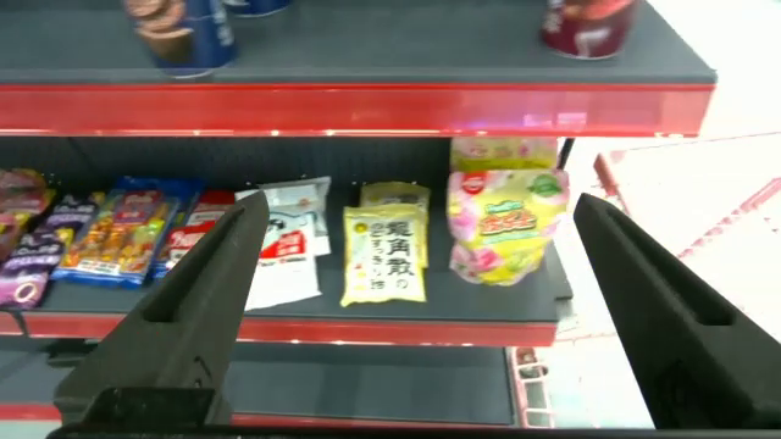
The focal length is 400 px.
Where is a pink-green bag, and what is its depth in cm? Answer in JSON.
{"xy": [500, 220], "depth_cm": 57.4}
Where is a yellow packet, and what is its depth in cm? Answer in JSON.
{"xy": [385, 249], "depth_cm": 67.5}
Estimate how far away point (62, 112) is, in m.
0.319
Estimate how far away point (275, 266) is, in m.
0.657
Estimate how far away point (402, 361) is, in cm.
96.3
